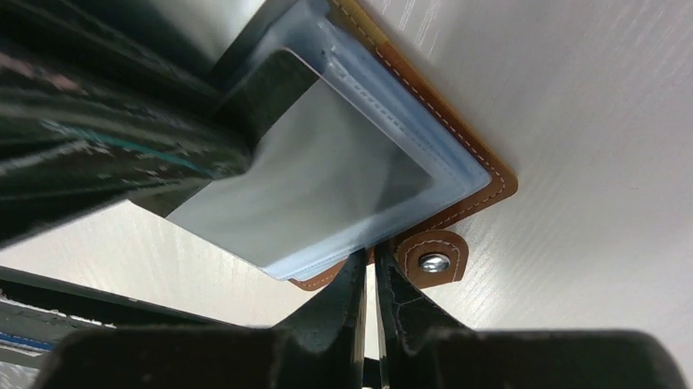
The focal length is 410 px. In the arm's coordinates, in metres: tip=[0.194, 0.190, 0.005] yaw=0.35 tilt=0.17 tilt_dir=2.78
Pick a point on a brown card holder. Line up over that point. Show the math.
Brown card holder: pixel (421, 239)
Spot straight below the gripper: (371, 248)
Offset right in the picture ~ 0.017 m
Offset up in the picture ~ 0.021 m
Picture right, in the arm's axes = (cos(yaw), sin(yaw)) = (cos(0.35), sin(0.35)) = (0.939, 0.343)
Picture up, in the arm's axes = (-sin(yaw), cos(yaw)) = (-0.343, 0.939)
Move = offset right * picture right + offset up * picture up = 0.017 * (0.939, 0.343) + 0.021 * (-0.343, 0.939) = (0.009, 0.026) m
Target = tip + move = (0.194, 0.190) + (0.009, 0.026) = (0.203, 0.216) m
Length of the move = sqrt(0.009**2 + 0.026**2) = 0.028 m
Already lined up (within 0.02 m)? 0.028 >= 0.02, so no
